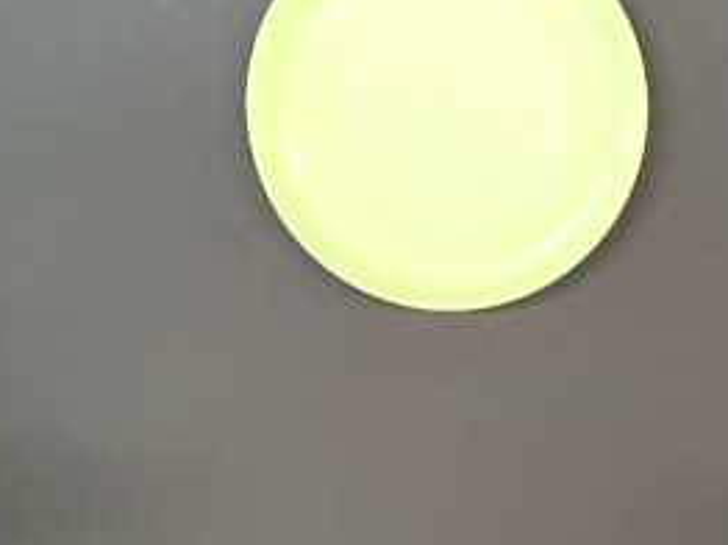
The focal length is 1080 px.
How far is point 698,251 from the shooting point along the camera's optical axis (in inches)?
19.72

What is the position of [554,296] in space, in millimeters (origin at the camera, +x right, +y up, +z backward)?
(93, -12, -518)

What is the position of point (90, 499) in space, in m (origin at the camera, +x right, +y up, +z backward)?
(-0.142, -0.120, -0.582)

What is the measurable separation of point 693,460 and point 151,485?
28.0 cm

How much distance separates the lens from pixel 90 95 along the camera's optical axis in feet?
1.797

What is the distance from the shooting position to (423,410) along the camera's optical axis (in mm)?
540

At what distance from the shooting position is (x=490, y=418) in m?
0.533

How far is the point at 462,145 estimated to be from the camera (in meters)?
0.512

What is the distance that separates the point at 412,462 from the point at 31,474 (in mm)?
203

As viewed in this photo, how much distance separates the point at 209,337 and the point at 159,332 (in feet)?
0.085

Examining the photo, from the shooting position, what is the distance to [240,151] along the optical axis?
53.8cm

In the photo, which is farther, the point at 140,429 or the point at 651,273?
the point at 140,429

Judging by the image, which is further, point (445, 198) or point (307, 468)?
point (307, 468)

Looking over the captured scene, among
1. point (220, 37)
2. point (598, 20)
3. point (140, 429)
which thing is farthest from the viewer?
point (140, 429)

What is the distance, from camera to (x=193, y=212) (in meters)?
0.547

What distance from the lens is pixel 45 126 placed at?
555 millimetres

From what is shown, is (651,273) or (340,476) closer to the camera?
(651,273)

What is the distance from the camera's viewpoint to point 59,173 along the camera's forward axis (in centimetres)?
55.7

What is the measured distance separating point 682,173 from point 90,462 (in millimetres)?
336

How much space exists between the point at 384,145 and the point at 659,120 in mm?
130

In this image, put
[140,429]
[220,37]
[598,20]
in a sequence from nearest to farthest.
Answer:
[598,20] < [220,37] < [140,429]

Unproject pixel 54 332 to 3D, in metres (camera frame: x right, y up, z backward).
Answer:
(-0.156, -0.031, -0.571)

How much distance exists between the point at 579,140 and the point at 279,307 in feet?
0.555
